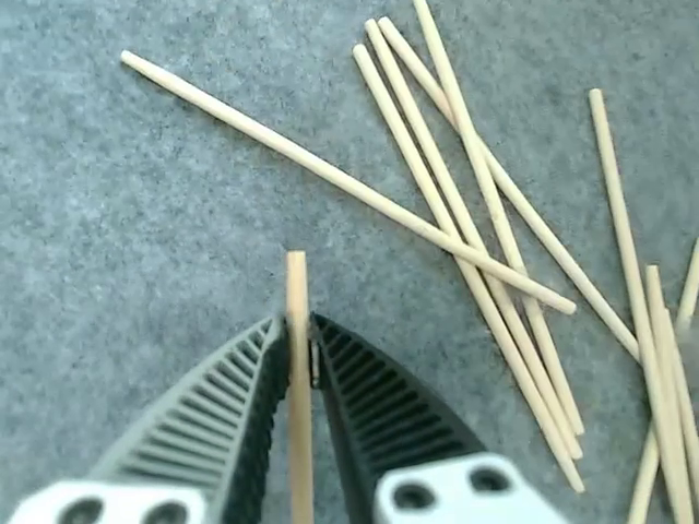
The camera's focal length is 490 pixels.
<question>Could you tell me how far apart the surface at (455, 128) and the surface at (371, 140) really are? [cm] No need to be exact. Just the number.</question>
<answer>4</answer>
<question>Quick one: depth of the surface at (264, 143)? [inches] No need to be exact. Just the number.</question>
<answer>7</answer>
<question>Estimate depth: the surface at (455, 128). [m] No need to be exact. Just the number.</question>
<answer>0.22</answer>
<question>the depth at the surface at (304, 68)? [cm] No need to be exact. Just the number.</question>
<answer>21</answer>
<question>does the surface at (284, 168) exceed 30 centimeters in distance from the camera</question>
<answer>No.</answer>
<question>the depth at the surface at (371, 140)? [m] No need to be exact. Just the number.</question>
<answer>0.21</answer>
